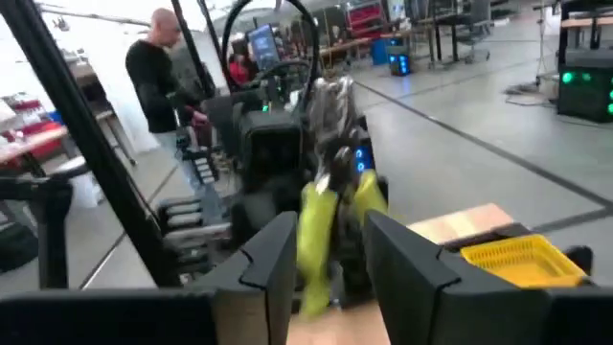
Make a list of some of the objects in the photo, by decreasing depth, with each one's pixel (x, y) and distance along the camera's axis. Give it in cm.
1. blue bin: [378, 51], 608.2 cm
2. black computer tower: [398, 58], 603.5 cm
3. red storage bin: [367, 21], 565.3 cm
4. office chair: [477, 23], 527.5 cm
5. red storage bin: [43, 151], 421.7 cm
6. computer monitor: [261, 39], 311.4 cm
7. black computer tower: [586, 77], 274.4 cm
8. yellow plastic basket: [531, 261], 60.3 cm

